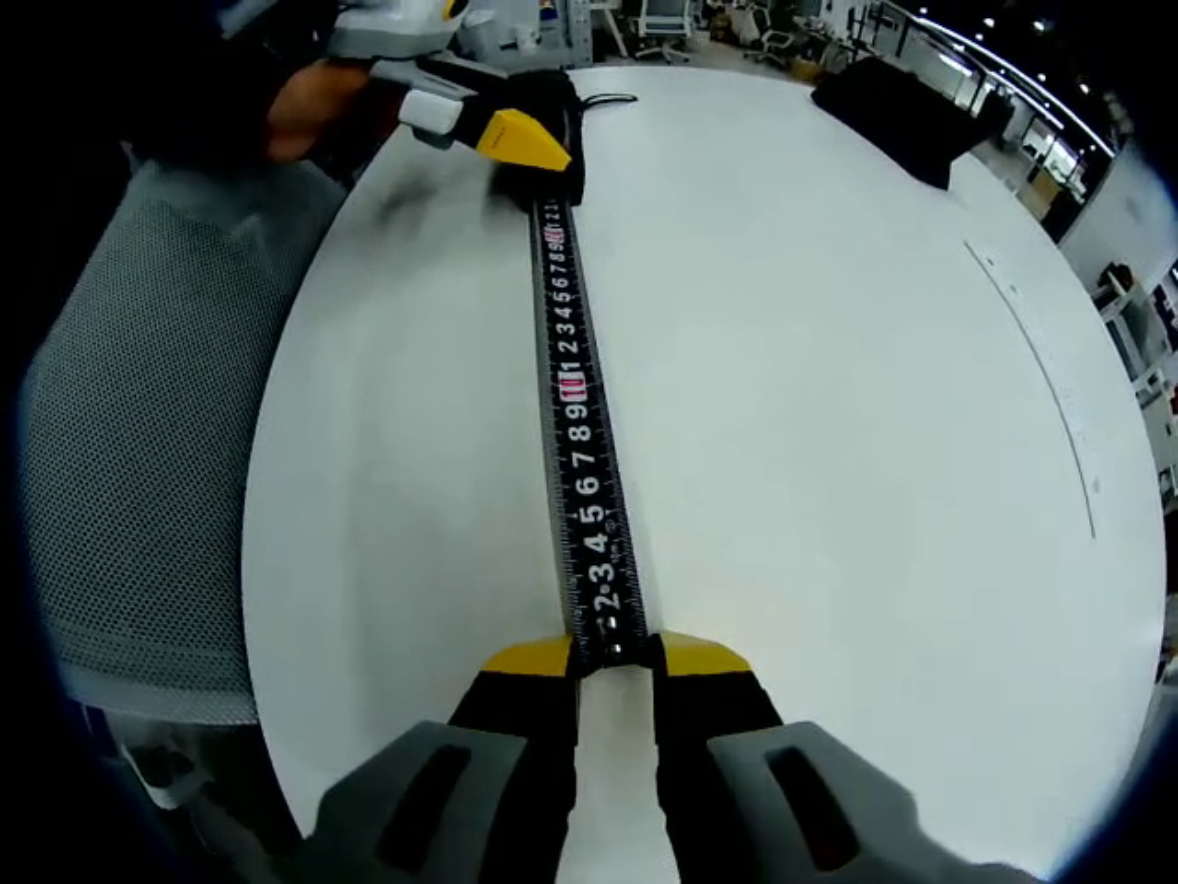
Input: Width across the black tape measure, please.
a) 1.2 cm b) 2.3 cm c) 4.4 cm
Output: b) 2.3 cm
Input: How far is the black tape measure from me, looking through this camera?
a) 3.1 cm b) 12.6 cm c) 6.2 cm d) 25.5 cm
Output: b) 12.6 cm
